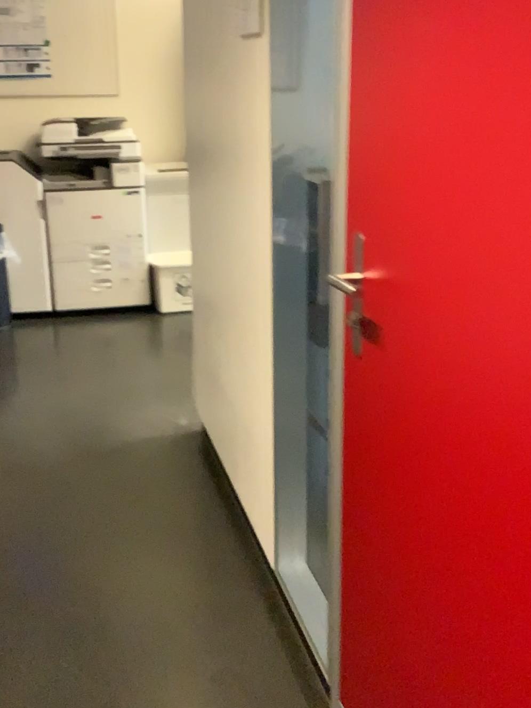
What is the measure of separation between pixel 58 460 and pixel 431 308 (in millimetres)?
2292

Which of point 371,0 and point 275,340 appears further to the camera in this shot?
point 275,340

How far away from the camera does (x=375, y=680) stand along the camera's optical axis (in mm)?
1662

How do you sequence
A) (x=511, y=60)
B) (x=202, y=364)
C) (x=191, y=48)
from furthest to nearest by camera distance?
1. (x=202, y=364)
2. (x=191, y=48)
3. (x=511, y=60)

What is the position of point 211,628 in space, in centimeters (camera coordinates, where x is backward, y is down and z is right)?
(-229, 73, -14)

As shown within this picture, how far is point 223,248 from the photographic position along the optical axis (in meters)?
2.82

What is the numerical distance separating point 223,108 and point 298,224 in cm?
77

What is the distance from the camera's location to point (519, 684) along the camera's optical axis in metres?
1.11

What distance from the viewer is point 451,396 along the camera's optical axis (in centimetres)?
122

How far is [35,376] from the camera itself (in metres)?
4.16

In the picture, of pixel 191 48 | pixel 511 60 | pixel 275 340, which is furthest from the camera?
pixel 191 48

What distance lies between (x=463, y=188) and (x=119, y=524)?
198cm

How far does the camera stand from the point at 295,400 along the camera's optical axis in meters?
2.28

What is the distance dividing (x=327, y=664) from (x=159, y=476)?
48.6 inches

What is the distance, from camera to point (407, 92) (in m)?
1.28

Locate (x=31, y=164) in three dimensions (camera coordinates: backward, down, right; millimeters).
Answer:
(-4911, -1106, -1367)

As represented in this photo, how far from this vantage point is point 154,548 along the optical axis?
8.72 ft

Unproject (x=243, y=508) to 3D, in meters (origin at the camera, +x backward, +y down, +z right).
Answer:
(-2.73, 0.49, -0.07)

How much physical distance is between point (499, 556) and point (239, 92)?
1870 millimetres

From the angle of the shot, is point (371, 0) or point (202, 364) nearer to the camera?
point (371, 0)

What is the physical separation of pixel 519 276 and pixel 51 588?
1.86 meters

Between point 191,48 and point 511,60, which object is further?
point 191,48

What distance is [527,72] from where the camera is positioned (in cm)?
95
